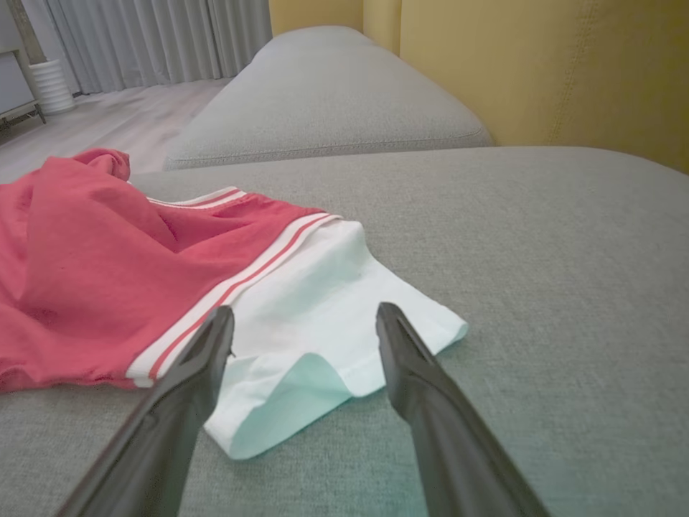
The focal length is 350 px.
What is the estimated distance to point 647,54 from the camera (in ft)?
1.527

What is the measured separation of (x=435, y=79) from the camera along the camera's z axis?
0.959 meters

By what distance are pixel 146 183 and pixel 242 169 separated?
0.323 feet

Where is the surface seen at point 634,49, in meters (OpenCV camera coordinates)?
(0.341, -0.247, 0.463)

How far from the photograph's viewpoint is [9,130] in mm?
2295

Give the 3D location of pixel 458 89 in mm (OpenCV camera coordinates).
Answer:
(235, -350, 797)

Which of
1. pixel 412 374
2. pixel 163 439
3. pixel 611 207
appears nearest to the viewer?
pixel 163 439

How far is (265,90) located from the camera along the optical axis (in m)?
0.778

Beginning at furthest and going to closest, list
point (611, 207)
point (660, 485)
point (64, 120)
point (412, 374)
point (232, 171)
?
point (64, 120) > point (232, 171) > point (611, 207) > point (660, 485) > point (412, 374)

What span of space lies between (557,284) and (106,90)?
425.4 centimetres

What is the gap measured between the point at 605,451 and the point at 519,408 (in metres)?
0.032

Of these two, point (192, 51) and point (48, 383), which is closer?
point (48, 383)

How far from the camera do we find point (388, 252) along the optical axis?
22.8 cm

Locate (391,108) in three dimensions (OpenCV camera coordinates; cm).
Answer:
(7.5, -24.7, 61.9)

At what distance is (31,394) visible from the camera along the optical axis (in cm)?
14.5

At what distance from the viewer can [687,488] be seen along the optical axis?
0.127m

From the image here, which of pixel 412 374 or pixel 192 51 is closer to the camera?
pixel 412 374

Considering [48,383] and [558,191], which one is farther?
[558,191]

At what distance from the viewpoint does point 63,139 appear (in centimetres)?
196.3

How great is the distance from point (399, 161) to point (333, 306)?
0.230 meters

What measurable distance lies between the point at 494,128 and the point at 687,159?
0.861 feet

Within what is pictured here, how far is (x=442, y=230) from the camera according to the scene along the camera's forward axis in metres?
0.251

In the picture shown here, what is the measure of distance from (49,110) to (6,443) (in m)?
3.475
